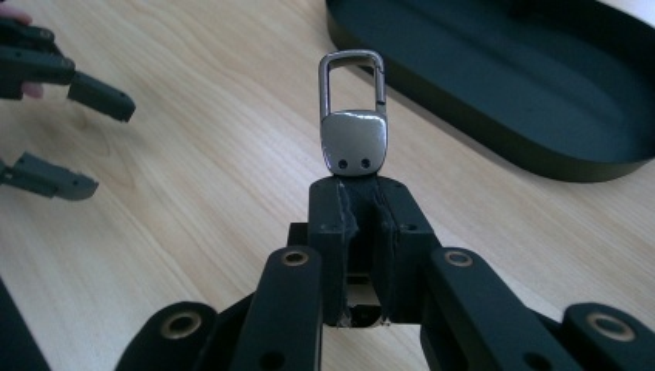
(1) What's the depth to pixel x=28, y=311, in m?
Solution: Approx. 0.214 metres
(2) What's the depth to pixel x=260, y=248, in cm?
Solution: Approx. 22.5 centimetres
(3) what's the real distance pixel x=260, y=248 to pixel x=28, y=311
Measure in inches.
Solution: Approx. 6.0 inches
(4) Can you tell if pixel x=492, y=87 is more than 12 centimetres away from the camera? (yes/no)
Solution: Yes
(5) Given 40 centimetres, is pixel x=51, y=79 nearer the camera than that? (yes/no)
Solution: Yes
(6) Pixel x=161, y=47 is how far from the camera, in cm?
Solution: Approx. 31.4 centimetres
